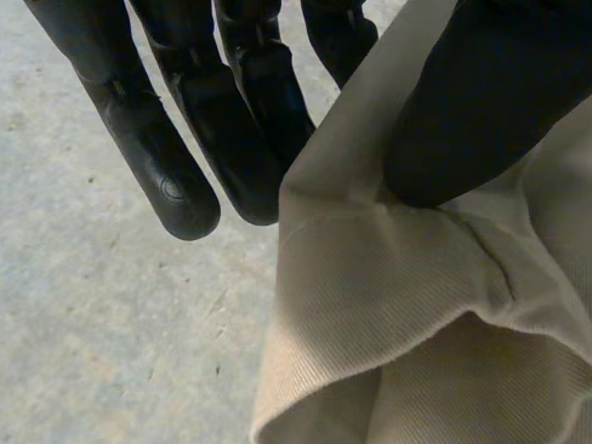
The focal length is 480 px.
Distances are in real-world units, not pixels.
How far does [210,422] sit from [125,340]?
121 millimetres

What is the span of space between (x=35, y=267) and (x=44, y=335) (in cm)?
6.6

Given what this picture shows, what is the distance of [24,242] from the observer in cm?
46.4

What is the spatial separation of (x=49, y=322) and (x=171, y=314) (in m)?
0.113

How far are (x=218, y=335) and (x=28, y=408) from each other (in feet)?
0.614

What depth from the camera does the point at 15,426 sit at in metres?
0.450

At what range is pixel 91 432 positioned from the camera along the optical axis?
18.25 inches

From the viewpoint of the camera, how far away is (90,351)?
1.537ft

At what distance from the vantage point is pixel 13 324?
1.498ft

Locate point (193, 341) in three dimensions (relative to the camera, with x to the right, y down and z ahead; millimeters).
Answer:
(-105, 122, 489)

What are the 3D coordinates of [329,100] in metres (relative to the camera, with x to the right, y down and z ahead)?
(0.038, -0.138, 0.541)

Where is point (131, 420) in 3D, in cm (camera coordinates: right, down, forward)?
(-16.2, 19.6, 47.2)

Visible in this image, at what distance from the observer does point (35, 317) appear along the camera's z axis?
1.512 ft

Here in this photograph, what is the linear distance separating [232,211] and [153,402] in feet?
0.681

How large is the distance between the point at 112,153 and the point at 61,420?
0.264m

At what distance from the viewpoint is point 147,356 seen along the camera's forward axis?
1.572 ft

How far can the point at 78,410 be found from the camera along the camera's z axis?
0.462 metres

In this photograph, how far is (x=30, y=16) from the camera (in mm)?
481
